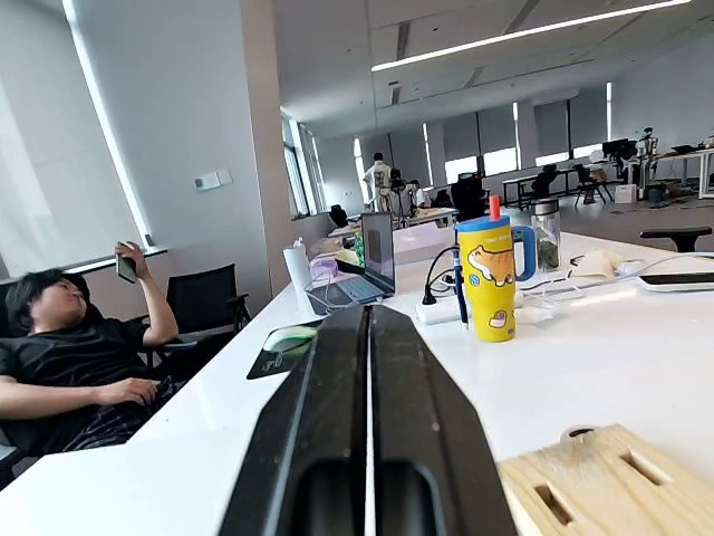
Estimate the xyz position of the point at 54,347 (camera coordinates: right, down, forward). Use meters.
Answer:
(-0.915, 0.163, 0.993)

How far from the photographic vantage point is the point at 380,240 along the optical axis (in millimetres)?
1061

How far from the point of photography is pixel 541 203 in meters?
0.872

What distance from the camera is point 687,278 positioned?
63.4 cm

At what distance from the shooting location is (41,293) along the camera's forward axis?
1.110 meters

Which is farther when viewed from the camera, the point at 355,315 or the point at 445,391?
the point at 355,315

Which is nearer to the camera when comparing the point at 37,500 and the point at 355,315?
the point at 355,315

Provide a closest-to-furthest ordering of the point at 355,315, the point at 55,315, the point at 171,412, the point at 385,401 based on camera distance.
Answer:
the point at 385,401 < the point at 355,315 < the point at 171,412 < the point at 55,315

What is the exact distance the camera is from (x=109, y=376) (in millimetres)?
1075

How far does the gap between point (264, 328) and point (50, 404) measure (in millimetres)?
573

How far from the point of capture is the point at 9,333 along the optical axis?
1081mm

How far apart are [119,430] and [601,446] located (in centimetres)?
106.5

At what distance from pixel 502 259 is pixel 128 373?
1211 mm

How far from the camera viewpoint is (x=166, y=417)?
0.574 m

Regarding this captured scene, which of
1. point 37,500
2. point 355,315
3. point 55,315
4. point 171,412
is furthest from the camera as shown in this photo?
point 55,315

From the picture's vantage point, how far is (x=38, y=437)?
87.7 centimetres

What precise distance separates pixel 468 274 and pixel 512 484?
0.340 meters

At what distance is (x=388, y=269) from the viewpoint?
3.316 ft

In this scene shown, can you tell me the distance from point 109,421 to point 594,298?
3.911ft

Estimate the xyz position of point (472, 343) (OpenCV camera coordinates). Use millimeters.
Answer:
(189, 90, 592)

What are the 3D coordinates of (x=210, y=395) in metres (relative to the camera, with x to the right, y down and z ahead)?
(-0.281, 0.189, 0.616)

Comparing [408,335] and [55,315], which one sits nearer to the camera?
[408,335]

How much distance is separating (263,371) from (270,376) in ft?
0.116
